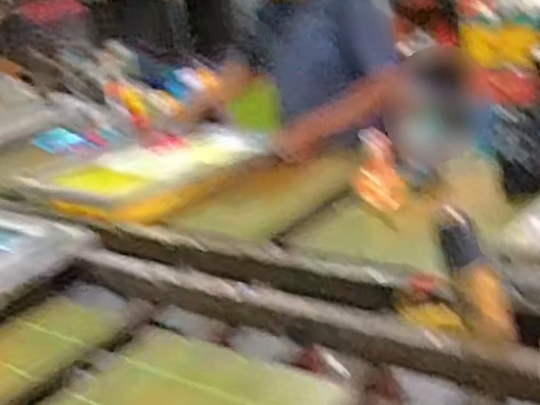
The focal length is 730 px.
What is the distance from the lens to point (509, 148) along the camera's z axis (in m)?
1.65

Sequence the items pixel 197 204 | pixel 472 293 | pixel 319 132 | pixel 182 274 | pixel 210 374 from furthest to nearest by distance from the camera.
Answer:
pixel 319 132
pixel 197 204
pixel 182 274
pixel 210 374
pixel 472 293

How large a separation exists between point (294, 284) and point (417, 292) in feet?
0.96

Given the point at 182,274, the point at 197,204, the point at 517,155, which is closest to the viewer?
the point at 182,274

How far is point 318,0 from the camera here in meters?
2.49

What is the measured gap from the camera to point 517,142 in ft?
5.50

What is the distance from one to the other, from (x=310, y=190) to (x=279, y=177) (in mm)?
103

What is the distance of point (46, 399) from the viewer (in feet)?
3.88

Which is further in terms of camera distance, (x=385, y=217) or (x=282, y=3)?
(x=282, y=3)

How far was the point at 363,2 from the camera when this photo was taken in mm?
2455

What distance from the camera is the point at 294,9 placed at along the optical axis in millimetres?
2530

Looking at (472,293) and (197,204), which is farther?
(197,204)

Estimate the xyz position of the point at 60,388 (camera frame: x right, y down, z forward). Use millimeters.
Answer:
(-349, 310, 1238)

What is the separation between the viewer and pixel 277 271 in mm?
1445

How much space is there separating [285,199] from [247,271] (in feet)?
1.96

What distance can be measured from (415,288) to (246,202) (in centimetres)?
91.3

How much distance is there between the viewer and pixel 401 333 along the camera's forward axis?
1.07 metres

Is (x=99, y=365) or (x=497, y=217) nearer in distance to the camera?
(x=99, y=365)

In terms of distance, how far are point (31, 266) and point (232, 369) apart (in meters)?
0.52

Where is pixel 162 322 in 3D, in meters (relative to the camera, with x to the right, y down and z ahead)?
(-0.212, 0.238, 1.457)

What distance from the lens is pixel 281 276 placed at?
4.712ft

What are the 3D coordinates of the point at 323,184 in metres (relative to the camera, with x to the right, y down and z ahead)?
(0.150, -0.051, 2.030)

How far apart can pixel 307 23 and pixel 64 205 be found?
1.09 m
